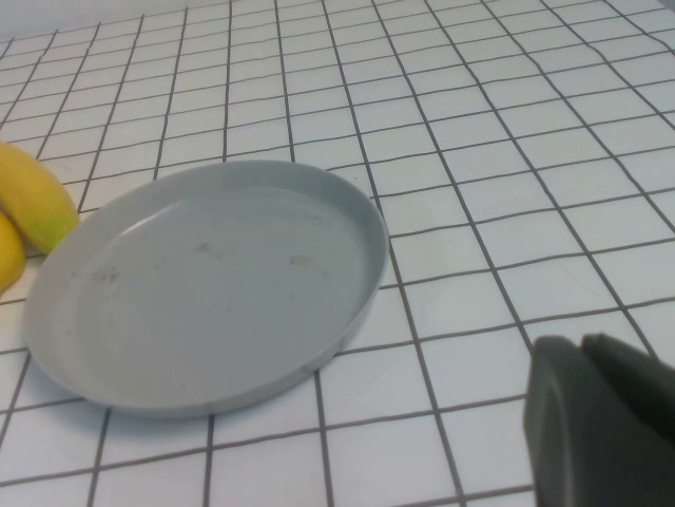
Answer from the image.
Input: Hey, which is nearer the camera, the point at (x=175, y=345) or the point at (x=192, y=466)?
Output: the point at (x=192, y=466)
Input: From this vantage point, how far off is the point at (x=24, y=131)?
Output: around 52.9 cm
Input: Is the gap between the camera and the point at (x=510, y=80) smaller than 20 cm? Answer yes or no.
Output: no
